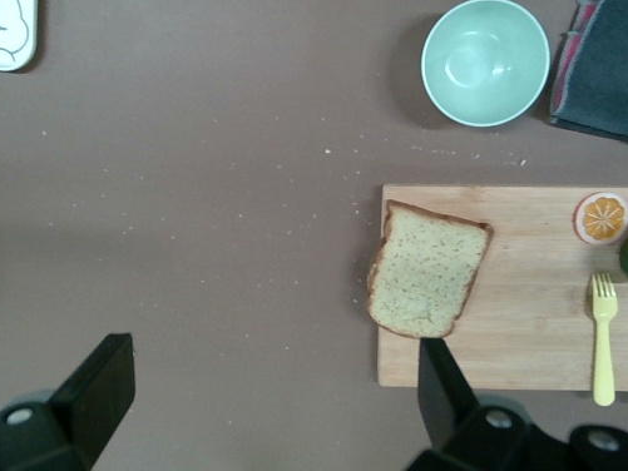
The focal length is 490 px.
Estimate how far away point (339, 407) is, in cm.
58.0
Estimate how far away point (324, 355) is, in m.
0.570
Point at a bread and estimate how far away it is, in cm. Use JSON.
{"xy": [425, 267], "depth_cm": 51.3}
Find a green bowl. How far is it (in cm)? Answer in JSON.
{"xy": [486, 51], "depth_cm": 48.7}
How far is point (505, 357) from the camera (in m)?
0.545
